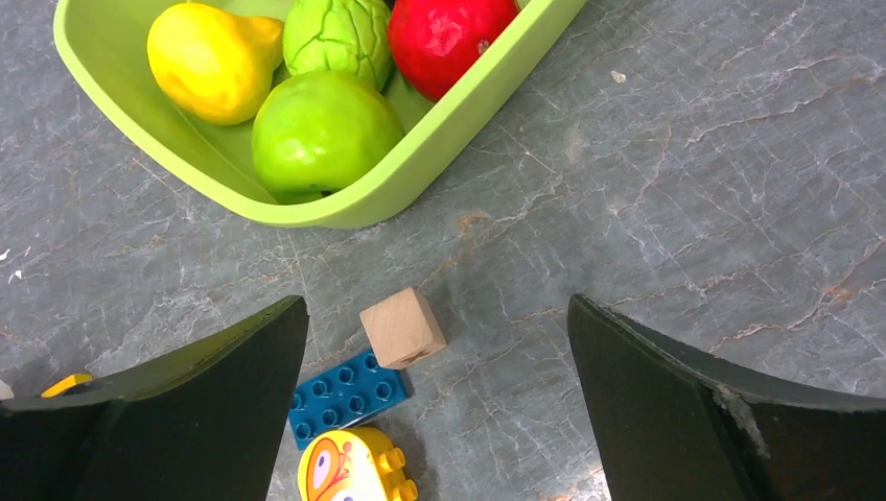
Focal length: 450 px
Q: For someone looking through this camera's viewfinder, is the green tray seen at [99, 28] on their left or right?
A: left
Q: If the camera image were accidentally flipped horizontally once, which side of the gripper would the blue block seen at [358, 388] be on, left or right?
A: right
